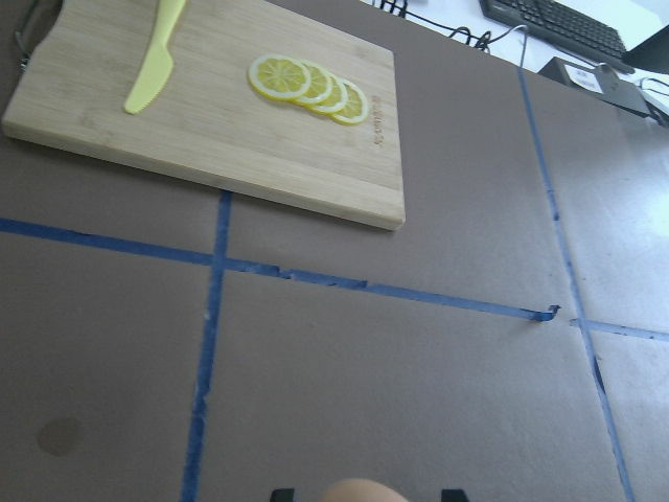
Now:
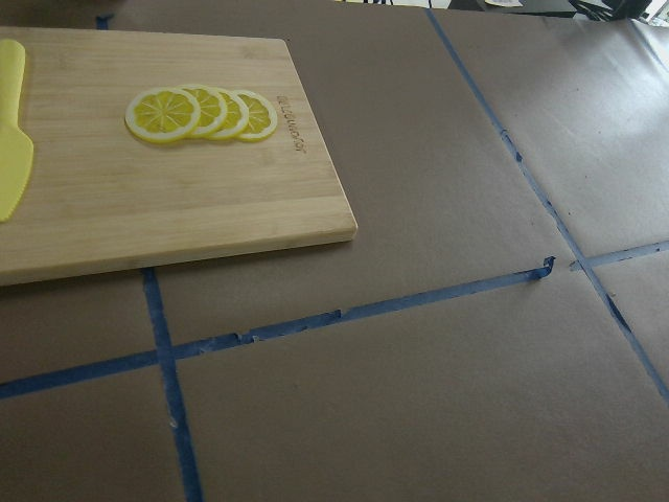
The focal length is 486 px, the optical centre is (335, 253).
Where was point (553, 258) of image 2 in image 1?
[558, 307]
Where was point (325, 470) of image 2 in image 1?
[317, 397]
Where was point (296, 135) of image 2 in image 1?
[378, 131]
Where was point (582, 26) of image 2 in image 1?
[650, 128]
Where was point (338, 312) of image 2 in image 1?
[364, 282]
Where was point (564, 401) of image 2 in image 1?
[529, 425]
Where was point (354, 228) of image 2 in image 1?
[401, 221]
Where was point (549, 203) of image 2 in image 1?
[569, 264]
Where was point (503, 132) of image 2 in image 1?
[550, 191]
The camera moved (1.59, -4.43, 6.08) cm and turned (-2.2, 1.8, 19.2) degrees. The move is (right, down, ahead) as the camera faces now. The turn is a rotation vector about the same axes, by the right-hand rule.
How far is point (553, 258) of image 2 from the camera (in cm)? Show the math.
In image 1: (558, 307)
Lens distortion: small
Corrected for the turn = (558, 307) rotated by (2.2, -1.8, -19.2) degrees = (542, 215)
Shift in y = 215 - 258 = -43 px
Pixels from centre = 215 - 253 = -38 px
Depth = (focal length × move down - pixels from centre × move ahead) / shift = (486 × (-4.43) - (-38) × 6.08) / (-43) = (-2152.98 - (-231.04)) / (-43) = -1921.94 / (-43) = 44.7 cm
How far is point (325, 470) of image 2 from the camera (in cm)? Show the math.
In image 1: (317, 397)
Lens distortion: small
Corrected for the turn = (317, 397) rotated by (2.2, -1.8, -19.2) degrees = (347, 378)
Shift in y = 378 - 470 = -92 px
Pixels from centre = 378 - 253 = 125 px
Depth = (focal length × move down - pixels from centre × move ahead) / shift = (486 × (-4.43) - 125 × 6.08) / (-92) = (-2152.98 - 760) / (-92) = -2912.98 / (-92) = 31.7 cm
